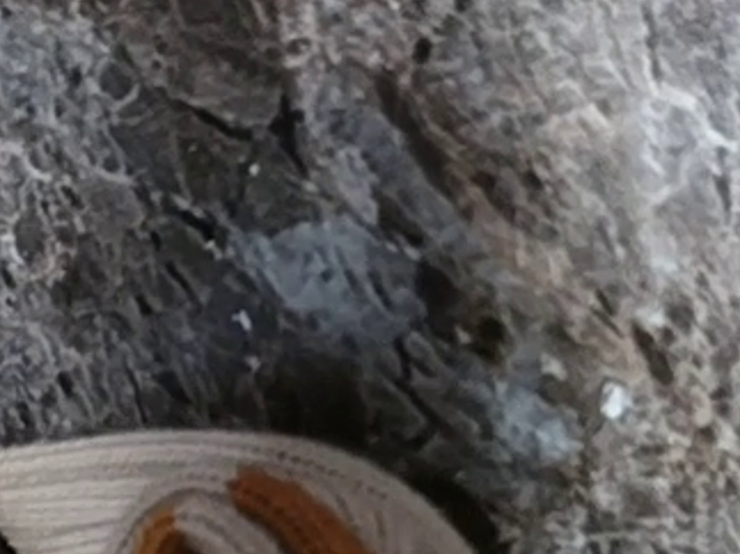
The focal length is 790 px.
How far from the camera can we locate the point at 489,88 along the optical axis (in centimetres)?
7.0

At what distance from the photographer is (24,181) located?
91 mm

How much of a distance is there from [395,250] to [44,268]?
46 mm

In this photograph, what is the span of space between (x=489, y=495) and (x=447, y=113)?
4.0 cm

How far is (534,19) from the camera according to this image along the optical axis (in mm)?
67

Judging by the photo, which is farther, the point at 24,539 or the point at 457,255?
the point at 24,539

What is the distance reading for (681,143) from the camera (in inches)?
2.58

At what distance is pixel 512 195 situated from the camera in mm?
72

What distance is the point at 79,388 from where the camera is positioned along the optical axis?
0.096 meters

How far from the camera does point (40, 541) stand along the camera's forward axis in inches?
3.97

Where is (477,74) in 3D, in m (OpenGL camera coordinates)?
(0.010, 0.019, -0.070)

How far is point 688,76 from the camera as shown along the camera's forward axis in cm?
6.4

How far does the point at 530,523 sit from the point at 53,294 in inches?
2.50

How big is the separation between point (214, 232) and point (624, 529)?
2.13 inches

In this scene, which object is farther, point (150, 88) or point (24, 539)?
point (24, 539)

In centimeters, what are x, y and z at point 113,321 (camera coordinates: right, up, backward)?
(-3.1, -0.5, -9.2)

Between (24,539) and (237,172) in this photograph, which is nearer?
(237,172)

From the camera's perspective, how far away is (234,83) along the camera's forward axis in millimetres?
78

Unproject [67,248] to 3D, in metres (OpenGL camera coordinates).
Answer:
(-0.037, 0.004, -0.091)
